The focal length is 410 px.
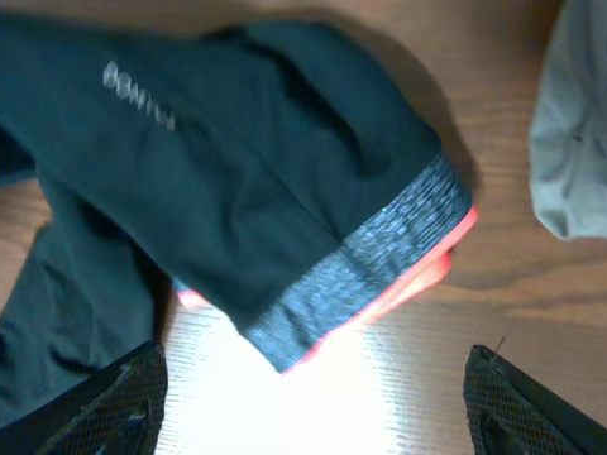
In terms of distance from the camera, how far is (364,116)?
220 millimetres

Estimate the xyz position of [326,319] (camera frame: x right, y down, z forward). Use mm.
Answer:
(13, 51, 228)

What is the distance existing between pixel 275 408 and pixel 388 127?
20.5 centimetres

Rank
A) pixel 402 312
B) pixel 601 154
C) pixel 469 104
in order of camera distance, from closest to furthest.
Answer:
pixel 601 154
pixel 469 104
pixel 402 312

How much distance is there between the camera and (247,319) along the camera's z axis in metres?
0.238

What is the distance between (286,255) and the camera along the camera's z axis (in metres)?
0.228

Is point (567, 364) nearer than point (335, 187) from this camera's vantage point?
No

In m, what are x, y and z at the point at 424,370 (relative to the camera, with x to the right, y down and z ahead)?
(0.079, 0.094, 0.265)

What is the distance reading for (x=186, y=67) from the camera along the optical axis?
0.752 feet

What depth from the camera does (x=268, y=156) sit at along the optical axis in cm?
22.6

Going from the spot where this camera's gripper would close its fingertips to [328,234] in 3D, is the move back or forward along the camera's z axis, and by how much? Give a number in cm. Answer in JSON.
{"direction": "forward", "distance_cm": 12.5}

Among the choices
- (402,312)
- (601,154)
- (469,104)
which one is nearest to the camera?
(601,154)

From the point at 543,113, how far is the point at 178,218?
21.8 centimetres

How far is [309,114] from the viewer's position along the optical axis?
22.1 cm

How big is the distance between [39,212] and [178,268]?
14.6 cm

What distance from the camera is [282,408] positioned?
0.942 feet

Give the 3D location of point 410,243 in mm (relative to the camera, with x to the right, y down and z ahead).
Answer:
(56, 8, 214)

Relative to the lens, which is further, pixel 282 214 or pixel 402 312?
pixel 402 312

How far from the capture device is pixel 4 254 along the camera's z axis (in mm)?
321

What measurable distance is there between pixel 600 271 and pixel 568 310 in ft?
0.097

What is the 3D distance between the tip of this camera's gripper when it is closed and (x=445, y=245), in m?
0.143

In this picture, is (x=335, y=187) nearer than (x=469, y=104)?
Yes

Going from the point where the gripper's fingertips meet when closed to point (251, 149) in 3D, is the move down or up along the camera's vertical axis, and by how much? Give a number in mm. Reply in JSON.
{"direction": "up", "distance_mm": 77}

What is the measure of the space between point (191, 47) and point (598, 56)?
0.206m

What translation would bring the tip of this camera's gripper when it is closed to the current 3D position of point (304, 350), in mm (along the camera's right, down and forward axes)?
(-2, 36, 139)

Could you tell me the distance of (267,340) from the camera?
0.238 meters
